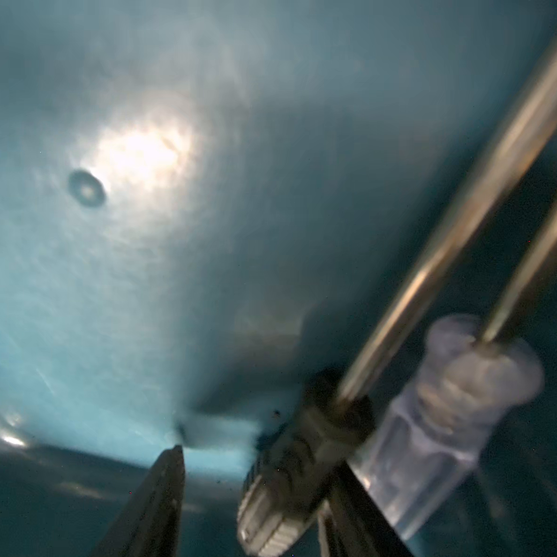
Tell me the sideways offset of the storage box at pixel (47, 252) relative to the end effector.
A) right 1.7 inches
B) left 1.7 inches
B
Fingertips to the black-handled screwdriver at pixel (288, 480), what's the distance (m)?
0.019 meters
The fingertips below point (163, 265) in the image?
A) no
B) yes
B
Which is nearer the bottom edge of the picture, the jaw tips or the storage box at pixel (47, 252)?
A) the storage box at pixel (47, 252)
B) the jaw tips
B
